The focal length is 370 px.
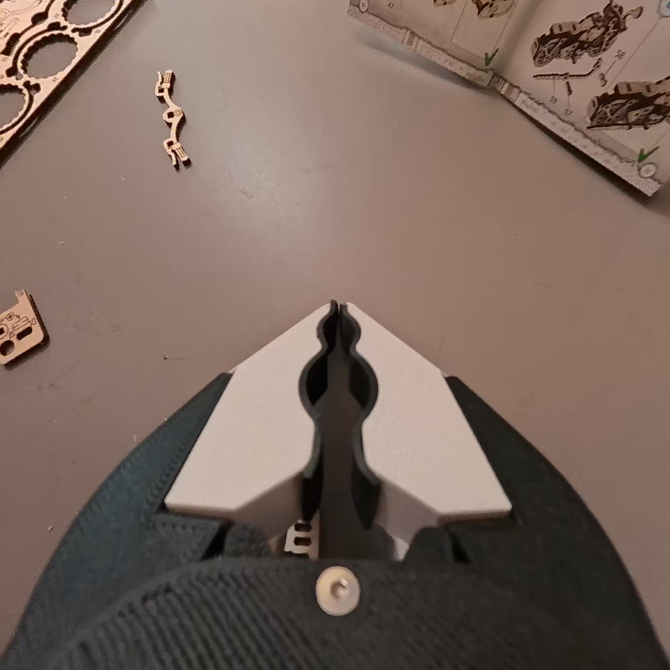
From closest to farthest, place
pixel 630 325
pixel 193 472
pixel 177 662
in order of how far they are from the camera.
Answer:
pixel 177 662, pixel 193 472, pixel 630 325

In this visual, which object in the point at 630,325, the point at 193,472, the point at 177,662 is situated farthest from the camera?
the point at 630,325

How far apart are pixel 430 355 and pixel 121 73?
0.23m

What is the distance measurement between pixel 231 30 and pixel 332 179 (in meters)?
0.12

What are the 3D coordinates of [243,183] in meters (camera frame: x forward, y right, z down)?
(0.179, -0.044, -0.073)

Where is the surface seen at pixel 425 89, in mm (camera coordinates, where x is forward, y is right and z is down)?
(184, 46, -123)

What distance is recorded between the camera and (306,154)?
0.589 feet

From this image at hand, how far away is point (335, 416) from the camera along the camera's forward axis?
0.475 feet

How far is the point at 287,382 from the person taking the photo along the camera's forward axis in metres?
0.09

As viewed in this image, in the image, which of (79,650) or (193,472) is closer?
(79,650)

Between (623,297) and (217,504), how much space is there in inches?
6.57

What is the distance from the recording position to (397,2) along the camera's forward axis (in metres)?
0.18

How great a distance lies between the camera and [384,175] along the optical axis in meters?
0.17

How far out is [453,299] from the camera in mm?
153

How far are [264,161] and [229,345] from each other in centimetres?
9.3

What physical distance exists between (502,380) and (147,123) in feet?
0.70

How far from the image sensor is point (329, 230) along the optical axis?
0.17m

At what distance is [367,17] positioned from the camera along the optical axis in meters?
0.19

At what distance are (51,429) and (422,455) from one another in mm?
158

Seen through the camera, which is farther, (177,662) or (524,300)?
(524,300)

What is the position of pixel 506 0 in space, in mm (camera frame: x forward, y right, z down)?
(155, 73, -142)

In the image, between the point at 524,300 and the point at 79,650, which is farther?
the point at 524,300

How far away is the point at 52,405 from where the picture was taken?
0.16 metres
